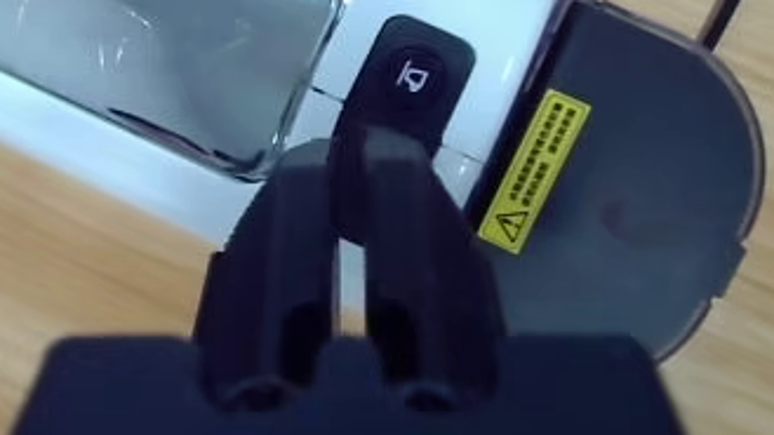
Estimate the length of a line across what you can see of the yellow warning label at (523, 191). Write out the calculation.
Real size ≈ 4.5 cm
Opposite edges: (496, 246), (571, 97)
Apparent size = √((571 − 496)² + (246 − 97)²) = 167 px
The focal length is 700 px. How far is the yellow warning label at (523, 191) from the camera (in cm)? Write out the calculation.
Distance from the camera = focal length × real size ÷ apparent size = 700 × 4.5 ÷ 167 = 18.9 cm
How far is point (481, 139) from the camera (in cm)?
13.9
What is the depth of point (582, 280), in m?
0.190
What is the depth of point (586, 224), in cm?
18.9
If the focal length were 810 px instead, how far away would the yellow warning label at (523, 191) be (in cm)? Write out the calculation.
Distance from the camera = focal length × real size ÷ apparent size = 810 × 4.5 ÷ 167 = 21.8 cm
